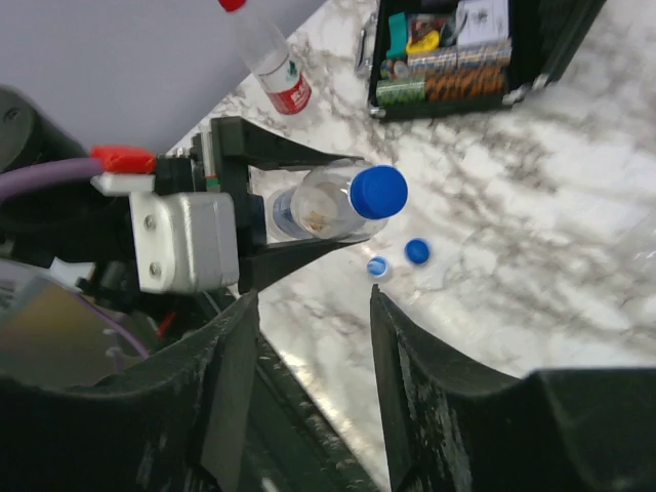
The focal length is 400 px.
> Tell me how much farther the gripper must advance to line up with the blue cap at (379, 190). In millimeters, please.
About 86 mm along the axis.
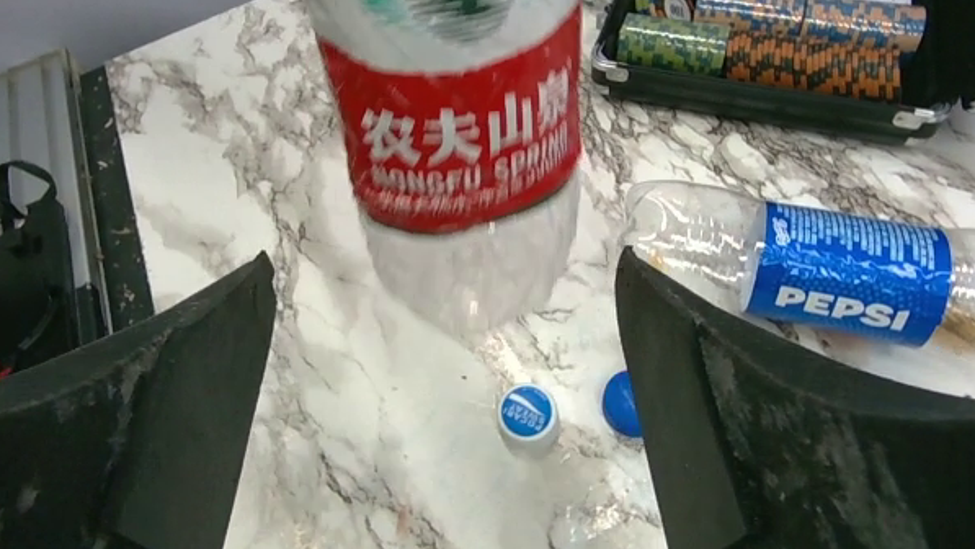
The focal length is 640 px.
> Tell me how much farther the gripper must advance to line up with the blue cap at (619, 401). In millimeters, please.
About 40 mm along the axis.
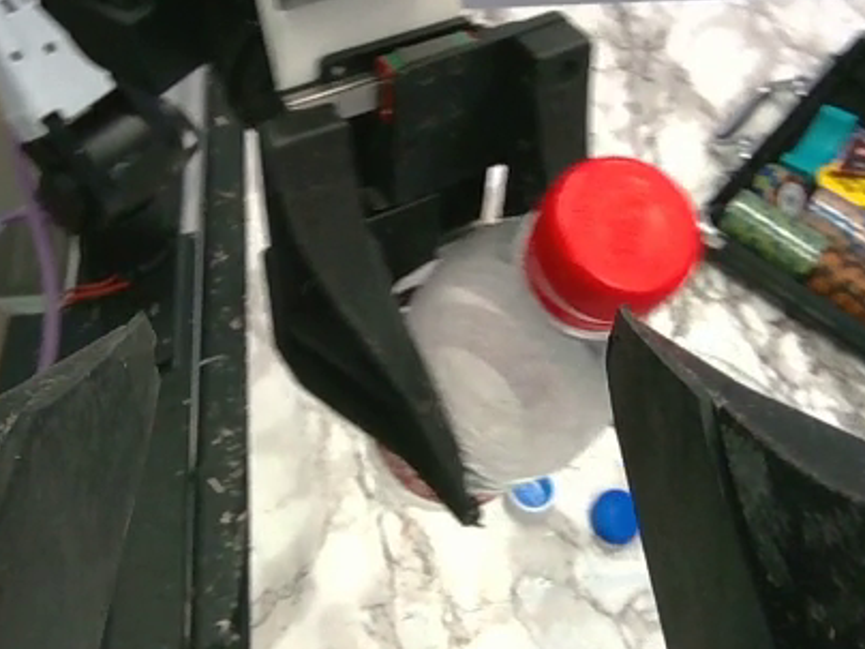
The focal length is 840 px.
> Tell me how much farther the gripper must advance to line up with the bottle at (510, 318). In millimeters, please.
About 32 mm along the axis.
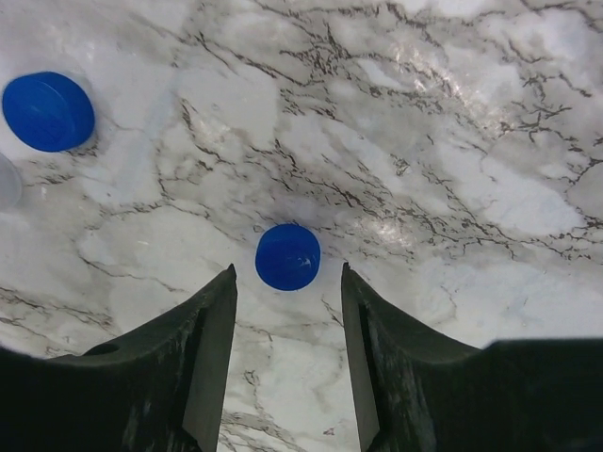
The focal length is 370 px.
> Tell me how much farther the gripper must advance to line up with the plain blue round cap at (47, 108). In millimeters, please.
About 44 mm along the axis.
